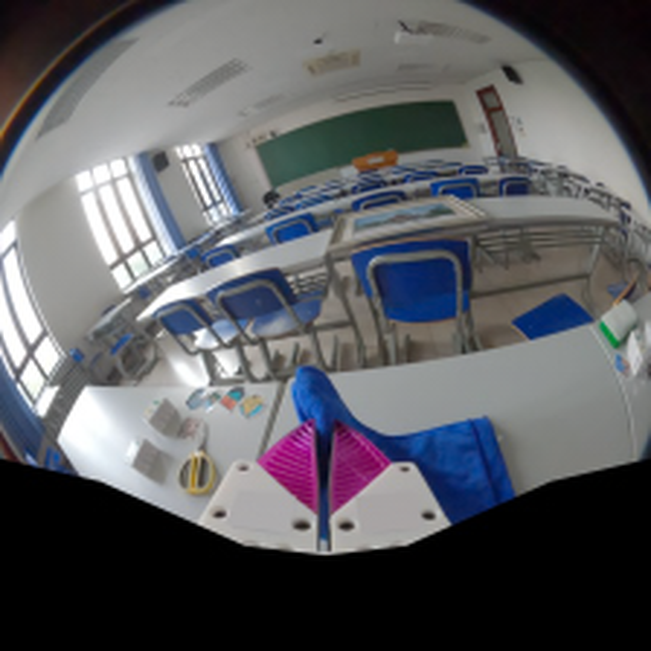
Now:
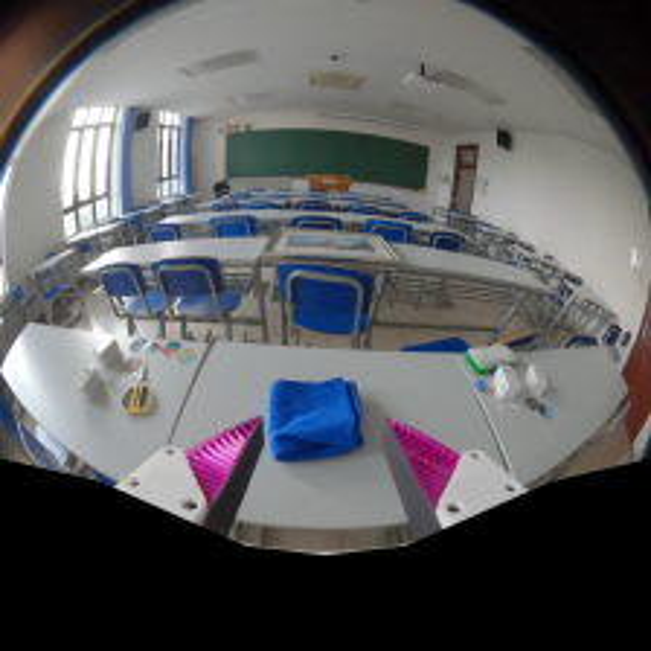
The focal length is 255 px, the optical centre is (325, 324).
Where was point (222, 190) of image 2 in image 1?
[272, 199]
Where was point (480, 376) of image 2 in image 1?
[617, 350]
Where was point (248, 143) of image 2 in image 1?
[281, 149]
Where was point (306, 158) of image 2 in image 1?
[343, 145]
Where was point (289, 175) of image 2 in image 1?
[334, 166]
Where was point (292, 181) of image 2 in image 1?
[339, 171]
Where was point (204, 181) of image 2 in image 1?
[252, 196]
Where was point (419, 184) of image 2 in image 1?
[461, 139]
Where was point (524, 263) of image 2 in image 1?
[585, 195]
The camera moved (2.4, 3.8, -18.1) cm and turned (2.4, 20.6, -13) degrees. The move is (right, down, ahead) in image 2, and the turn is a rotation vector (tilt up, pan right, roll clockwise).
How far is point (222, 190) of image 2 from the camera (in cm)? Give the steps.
Same point in image 1: (272, 199)
Lens distortion: too large to triangulate
Depth ≈ 528.7 cm
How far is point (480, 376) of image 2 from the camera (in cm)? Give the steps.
Same point in image 1: (617, 350)
Lens distortion: too large to triangulate
Depth ≈ 52.6 cm
